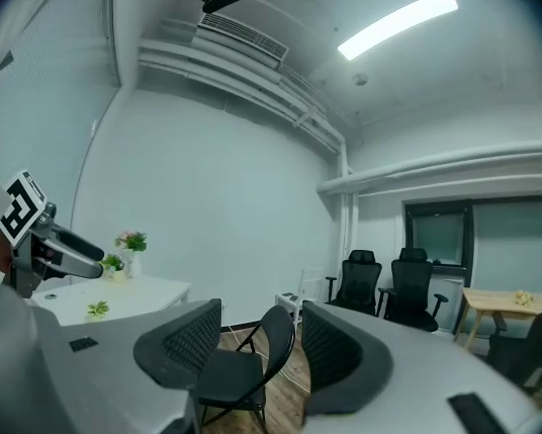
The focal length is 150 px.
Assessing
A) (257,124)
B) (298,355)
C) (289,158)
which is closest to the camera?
(298,355)

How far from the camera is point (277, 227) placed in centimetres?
200.1

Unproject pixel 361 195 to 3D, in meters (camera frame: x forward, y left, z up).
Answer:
(2.399, -1.532, 0.372)

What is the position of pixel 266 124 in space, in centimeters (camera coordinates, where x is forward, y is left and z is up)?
(205.9, 5.5, 134.2)

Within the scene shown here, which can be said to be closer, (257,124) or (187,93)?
(187,93)

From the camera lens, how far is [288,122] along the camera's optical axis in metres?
2.322

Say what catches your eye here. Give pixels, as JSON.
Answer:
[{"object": "chair", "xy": [243, 372]}]

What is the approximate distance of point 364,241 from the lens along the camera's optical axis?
2199 mm

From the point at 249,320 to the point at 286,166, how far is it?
214.9 centimetres

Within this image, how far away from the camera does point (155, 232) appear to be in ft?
3.987

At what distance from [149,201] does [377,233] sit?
2.925m

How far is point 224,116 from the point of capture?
67.13 inches

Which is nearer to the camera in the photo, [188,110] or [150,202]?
[150,202]

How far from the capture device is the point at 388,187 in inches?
81.17

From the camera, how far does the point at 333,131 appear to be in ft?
6.869

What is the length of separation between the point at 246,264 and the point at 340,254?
4.929 ft

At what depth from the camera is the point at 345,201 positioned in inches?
94.89

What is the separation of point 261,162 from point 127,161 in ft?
4.972
